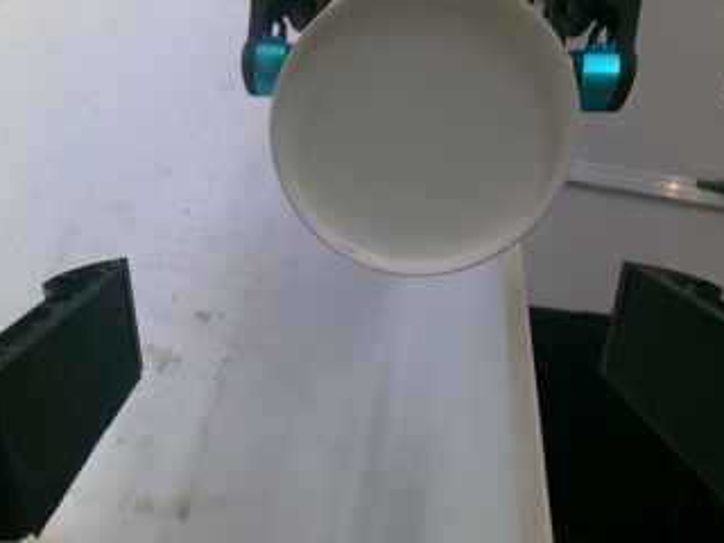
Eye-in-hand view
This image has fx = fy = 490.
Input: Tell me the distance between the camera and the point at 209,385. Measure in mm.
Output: 238
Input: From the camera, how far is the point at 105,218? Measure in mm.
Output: 302
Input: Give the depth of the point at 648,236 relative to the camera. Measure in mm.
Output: 1237
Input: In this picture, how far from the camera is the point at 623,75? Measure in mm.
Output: 133
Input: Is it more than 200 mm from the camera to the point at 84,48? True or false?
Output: True
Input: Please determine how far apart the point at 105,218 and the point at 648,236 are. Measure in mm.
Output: 1268
